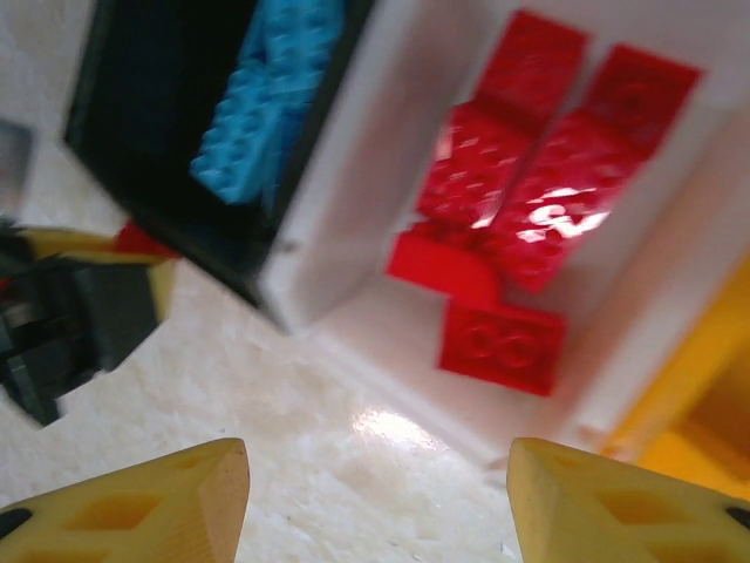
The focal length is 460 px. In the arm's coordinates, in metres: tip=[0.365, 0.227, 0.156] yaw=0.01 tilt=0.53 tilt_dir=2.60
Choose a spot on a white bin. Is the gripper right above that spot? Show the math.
White bin: pixel (341, 176)
Going straight down, the gripper lands at: (511, 311)
Error right in the picture ≈ -0.045 m
Error up in the picture ≈ 0.059 m
Picture right, in the arm's axes = (cos(yaw), sin(yaw)) = (cos(0.01), sin(0.01)) = (1.000, 0.010)
Picture up, in the arm's axes = (-sin(yaw), cos(yaw)) = (-0.010, 1.000)
Move = error right × picture right + error up × picture up = -0.045 × (1.000, 0.010) + 0.059 × (-0.010, 1.000) = (-0.046, 0.059) m
New position = tip + move = (0.365, 0.227) + (-0.046, 0.059) = (0.319, 0.286) m
Distance to move = √((-0.046)² + 0.059²) = 0.075 m
Lined up (within 0.02 m)? 0.075 ≥ 0.02, so no
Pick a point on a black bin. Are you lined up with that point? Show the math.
Black bin: pixel (142, 141)
Going straight down, the gripper lands at: (511, 311)
Error right in the picture ≈ -0.174 m
Error up in the picture ≈ 0.082 m
Picture right, in the arm's axes = (cos(yaw), sin(yaw)) = (cos(0.01), sin(0.01)) = (1.000, 0.010)
Picture up, in the arm's axes = (-sin(yaw), cos(yaw)) = (-0.010, 1.000)
Move = error right × picture right + error up × picture up = -0.174 × (1.000, 0.010) + 0.082 × (-0.010, 1.000) = (-0.175, 0.080) m
New position = tip + move = (0.365, 0.227) + (-0.175, 0.080) = (0.190, 0.307) m
Distance to move = √((-0.175)² + 0.080²) = 0.192 m
Lined up (within 0.02 m)? 0.192 ≥ 0.02, so no
